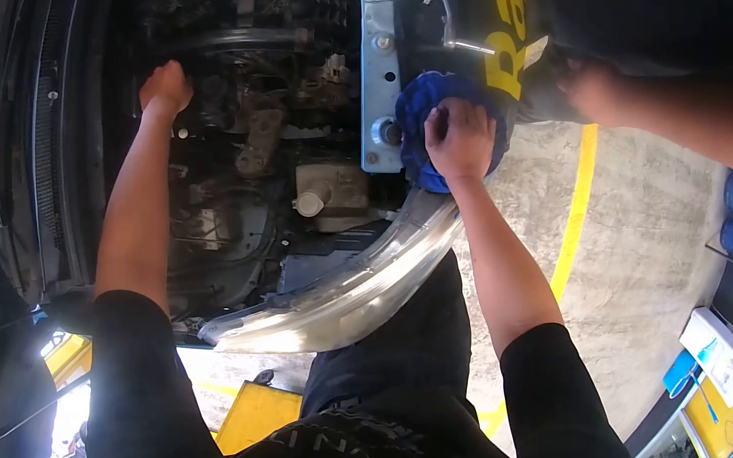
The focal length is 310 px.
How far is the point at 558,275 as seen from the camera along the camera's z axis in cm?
135.3

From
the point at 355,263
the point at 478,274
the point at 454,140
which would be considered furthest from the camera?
the point at 355,263

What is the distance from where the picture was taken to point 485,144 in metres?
0.426

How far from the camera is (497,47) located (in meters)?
0.408

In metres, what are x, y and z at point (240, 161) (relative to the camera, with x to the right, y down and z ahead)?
(-0.253, -0.139, 0.592)

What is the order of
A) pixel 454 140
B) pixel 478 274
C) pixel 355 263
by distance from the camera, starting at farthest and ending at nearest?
pixel 355 263 → pixel 454 140 → pixel 478 274

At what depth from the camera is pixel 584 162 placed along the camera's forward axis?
3.828ft

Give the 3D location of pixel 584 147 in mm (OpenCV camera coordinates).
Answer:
(1025, -379, 1159)

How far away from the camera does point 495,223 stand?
370 millimetres

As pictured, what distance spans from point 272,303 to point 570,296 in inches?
61.22

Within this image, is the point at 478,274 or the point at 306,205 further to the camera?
the point at 306,205

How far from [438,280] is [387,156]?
359mm

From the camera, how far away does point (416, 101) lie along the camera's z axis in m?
0.443

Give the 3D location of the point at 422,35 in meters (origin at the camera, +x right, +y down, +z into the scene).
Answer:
(0.094, -0.301, 0.415)

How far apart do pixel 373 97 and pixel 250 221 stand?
1.299ft

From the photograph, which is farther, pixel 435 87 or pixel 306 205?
pixel 306 205

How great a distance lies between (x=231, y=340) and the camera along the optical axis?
1.633 feet

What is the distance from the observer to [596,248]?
4.286ft

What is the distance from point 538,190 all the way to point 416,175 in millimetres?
1015

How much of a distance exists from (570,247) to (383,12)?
4.621ft

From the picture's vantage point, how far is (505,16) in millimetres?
382

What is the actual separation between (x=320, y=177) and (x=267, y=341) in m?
0.339
